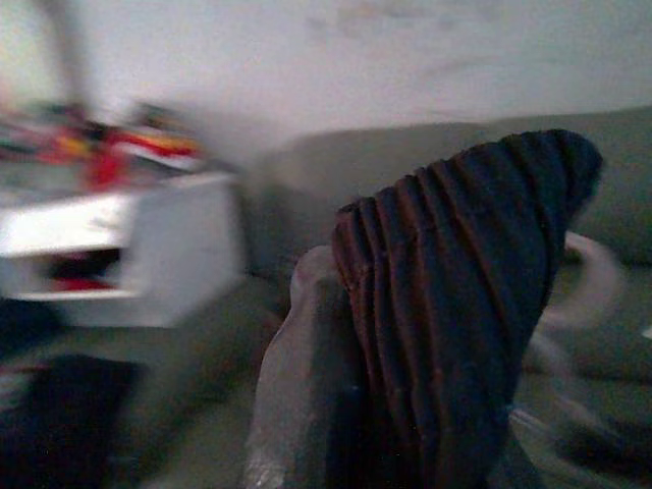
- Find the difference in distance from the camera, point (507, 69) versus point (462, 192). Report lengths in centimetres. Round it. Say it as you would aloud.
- eighty centimetres
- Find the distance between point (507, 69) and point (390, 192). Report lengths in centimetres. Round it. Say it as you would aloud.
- ninety-five centimetres
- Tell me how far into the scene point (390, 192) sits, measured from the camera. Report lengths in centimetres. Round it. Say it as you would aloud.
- eight centimetres
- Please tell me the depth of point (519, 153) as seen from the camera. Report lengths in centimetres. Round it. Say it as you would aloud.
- seven centimetres
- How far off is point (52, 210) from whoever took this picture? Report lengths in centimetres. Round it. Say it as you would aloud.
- eighty centimetres
